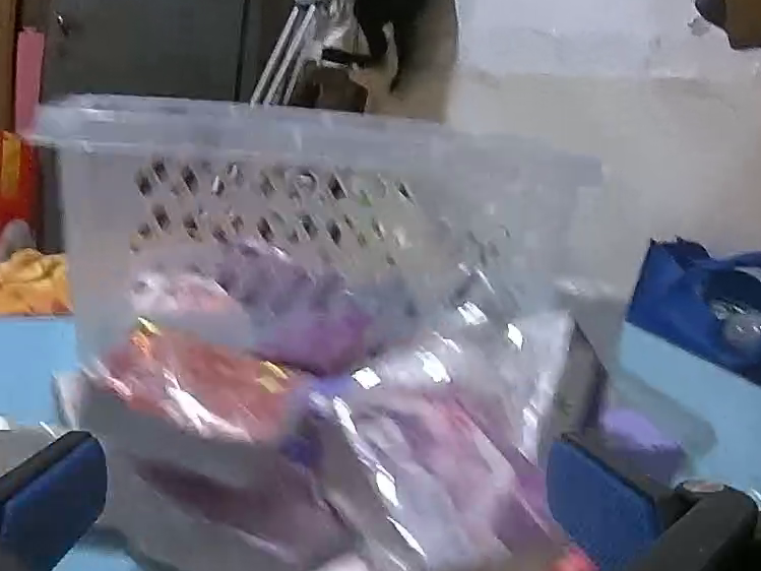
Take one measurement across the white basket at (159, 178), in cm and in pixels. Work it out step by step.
Real size ≈ 23.4 cm
Opposite edges: (65, 230), (560, 152)
Size in the image = √((560 - 65)² + (230 - 152)²) = 501 px
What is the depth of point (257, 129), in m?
0.306
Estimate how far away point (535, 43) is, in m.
1.212
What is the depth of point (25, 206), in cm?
253.2
